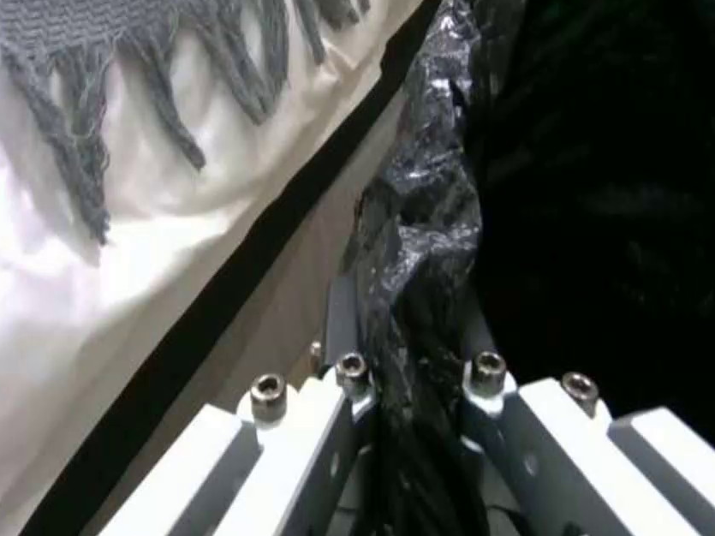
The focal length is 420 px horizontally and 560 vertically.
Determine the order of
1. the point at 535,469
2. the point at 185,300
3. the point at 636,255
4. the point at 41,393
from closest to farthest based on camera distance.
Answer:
the point at 535,469, the point at 636,255, the point at 41,393, the point at 185,300

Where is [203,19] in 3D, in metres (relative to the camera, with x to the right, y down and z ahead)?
(-0.132, -0.159, 0.354)

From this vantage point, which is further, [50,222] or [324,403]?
[50,222]

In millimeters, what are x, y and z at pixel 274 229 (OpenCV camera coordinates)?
(-102, -36, 515)

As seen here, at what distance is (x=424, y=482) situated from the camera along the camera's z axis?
89mm

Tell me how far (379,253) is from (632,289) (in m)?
0.163

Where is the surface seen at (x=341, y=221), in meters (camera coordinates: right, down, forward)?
(-0.027, -0.056, 0.680)

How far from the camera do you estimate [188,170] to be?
0.349m

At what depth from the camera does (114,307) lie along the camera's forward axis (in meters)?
0.277

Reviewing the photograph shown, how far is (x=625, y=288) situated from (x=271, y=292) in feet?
1.455

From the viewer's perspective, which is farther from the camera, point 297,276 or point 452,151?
point 297,276

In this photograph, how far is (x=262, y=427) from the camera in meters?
0.088

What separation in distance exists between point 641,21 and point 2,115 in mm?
323

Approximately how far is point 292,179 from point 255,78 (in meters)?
0.147

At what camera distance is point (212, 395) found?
50.5 cm

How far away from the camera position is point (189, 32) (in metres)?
0.347

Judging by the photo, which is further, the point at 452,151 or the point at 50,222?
the point at 50,222

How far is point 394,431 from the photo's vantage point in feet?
0.291

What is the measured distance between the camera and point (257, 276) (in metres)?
0.501

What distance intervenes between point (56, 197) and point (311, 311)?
1.450ft

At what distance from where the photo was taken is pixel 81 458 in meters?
0.305

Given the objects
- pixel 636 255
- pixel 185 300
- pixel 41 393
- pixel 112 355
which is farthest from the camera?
pixel 185 300

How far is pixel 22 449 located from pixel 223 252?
19.2 centimetres
